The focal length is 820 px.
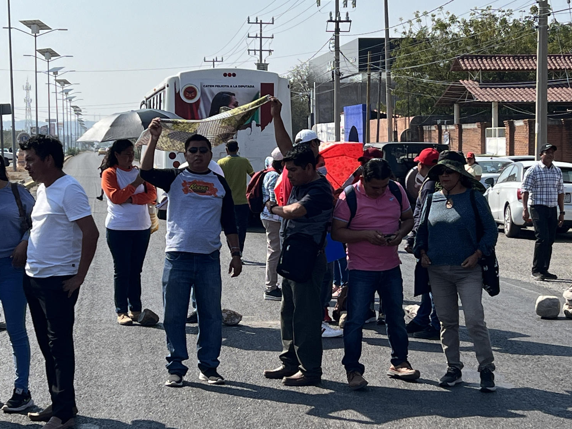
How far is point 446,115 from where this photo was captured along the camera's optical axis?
53143mm

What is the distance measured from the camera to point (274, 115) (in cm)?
667

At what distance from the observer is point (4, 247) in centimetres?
549

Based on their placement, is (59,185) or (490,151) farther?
(490,151)

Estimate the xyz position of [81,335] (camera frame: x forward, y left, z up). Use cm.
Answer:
(778, 193, -114)

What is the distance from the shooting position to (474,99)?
37.2 metres

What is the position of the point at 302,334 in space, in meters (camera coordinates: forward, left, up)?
(6.22, -0.13, -0.91)

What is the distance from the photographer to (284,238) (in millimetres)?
6188

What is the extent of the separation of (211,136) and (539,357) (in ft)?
11.2

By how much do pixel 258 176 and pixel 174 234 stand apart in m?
2.94

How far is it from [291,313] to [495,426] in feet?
6.06

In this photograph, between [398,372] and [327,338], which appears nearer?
[398,372]

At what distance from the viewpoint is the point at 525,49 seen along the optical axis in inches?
2126

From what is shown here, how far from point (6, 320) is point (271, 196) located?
267 centimetres

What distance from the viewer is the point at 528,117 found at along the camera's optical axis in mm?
45236

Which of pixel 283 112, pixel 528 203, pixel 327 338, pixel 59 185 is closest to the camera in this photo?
pixel 59 185

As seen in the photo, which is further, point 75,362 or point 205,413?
point 75,362

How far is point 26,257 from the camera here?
5.40m

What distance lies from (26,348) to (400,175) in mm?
13870

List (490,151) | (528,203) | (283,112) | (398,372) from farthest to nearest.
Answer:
(490,151)
(283,112)
(528,203)
(398,372)

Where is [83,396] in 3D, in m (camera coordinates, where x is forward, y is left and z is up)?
(5.87, 1.44, -1.30)

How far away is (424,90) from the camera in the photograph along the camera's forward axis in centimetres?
5637

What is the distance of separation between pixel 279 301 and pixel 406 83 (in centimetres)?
4901
